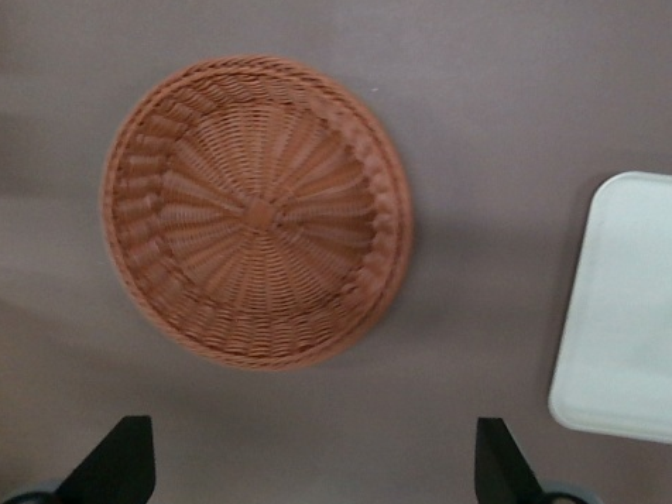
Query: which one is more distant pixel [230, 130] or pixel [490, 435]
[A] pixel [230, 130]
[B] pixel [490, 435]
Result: A
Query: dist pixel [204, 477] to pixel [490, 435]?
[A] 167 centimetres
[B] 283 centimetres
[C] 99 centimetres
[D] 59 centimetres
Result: D
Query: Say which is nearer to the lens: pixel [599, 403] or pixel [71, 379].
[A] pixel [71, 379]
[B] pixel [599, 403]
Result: B
